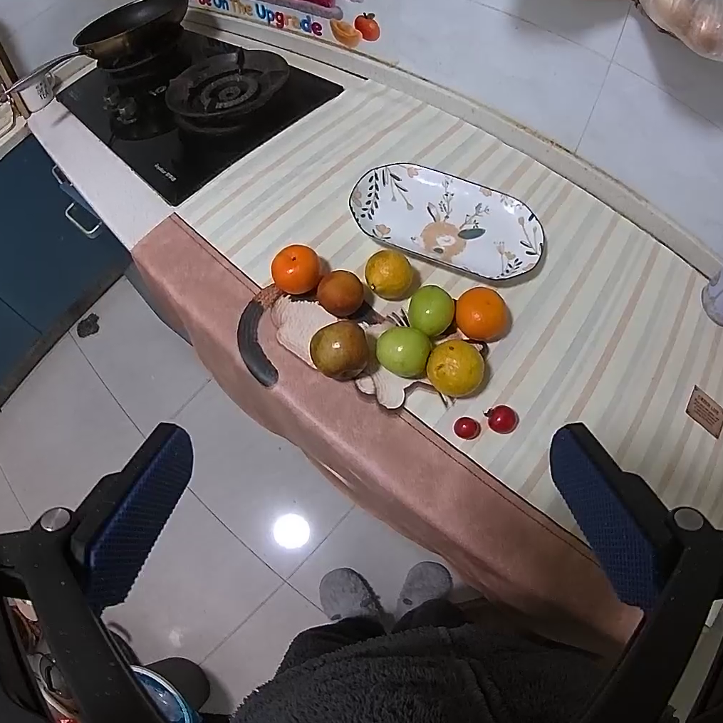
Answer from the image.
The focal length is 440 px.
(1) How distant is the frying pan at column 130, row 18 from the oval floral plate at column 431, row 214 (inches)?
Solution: 39.4 in
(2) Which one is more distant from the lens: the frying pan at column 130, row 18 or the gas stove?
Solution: the frying pan
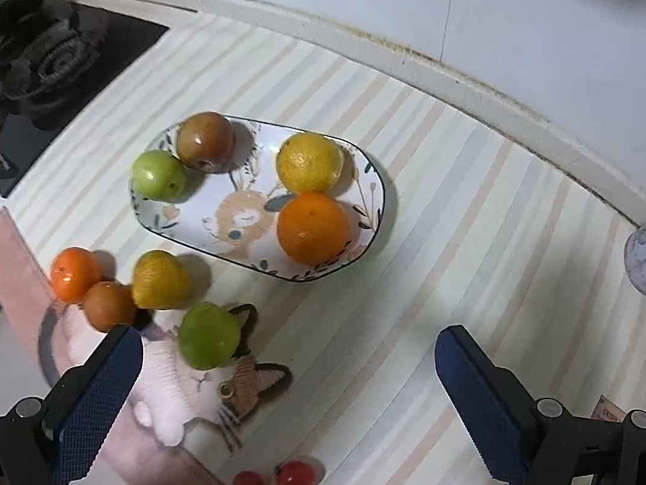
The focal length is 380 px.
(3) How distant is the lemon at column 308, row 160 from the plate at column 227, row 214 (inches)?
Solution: 4.3 in
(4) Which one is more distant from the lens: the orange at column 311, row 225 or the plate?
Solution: the plate
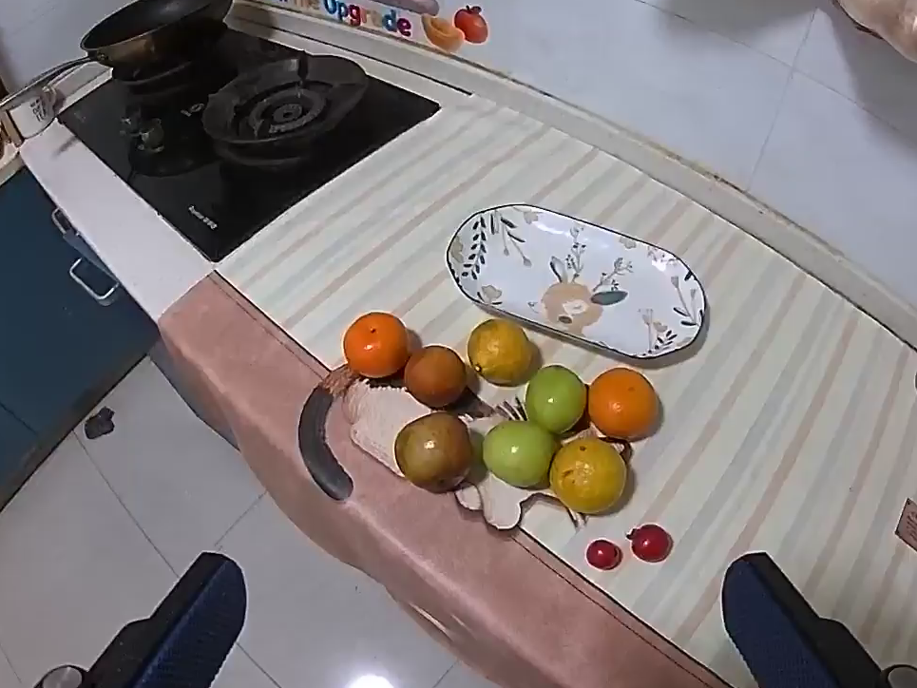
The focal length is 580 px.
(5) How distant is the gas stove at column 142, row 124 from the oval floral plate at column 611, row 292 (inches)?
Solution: 30.2 in
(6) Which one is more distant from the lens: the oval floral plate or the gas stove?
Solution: the gas stove
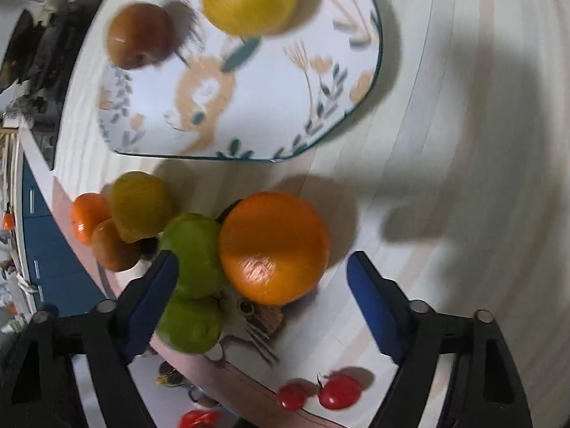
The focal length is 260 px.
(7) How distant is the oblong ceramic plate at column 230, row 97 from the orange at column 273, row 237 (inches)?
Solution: 4.3 in
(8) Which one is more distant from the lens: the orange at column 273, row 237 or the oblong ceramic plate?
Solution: the oblong ceramic plate
